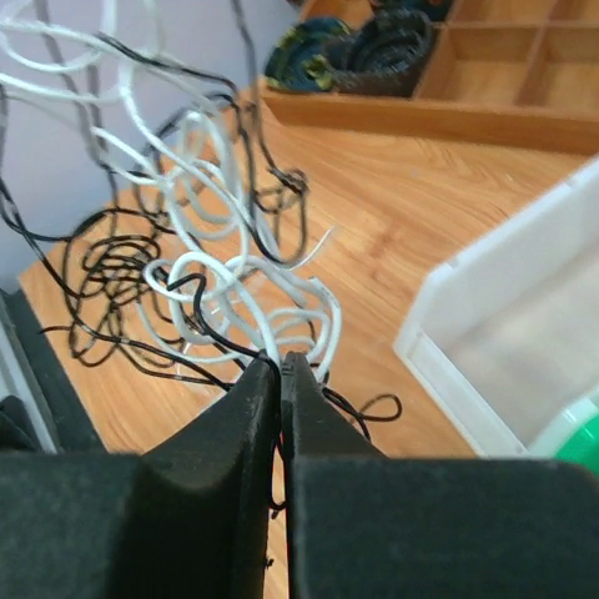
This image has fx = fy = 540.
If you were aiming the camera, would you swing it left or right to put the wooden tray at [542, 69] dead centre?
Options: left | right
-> right
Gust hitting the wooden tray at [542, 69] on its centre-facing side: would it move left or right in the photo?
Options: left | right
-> right
